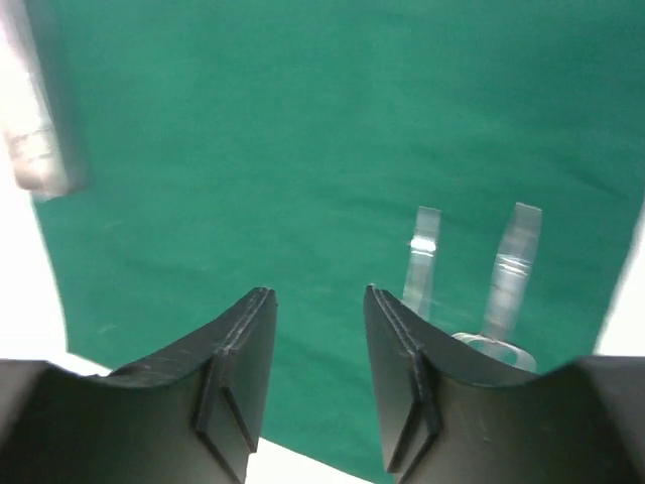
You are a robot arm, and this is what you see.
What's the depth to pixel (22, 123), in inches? roughly 16.6 in
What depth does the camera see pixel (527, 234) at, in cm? roughly 25.9 cm
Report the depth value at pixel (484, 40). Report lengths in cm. roughly 23.1 cm
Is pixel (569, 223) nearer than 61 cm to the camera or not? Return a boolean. true
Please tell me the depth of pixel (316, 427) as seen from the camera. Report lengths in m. roughly 0.407 m
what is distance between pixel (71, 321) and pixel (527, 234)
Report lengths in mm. roughly 557 mm
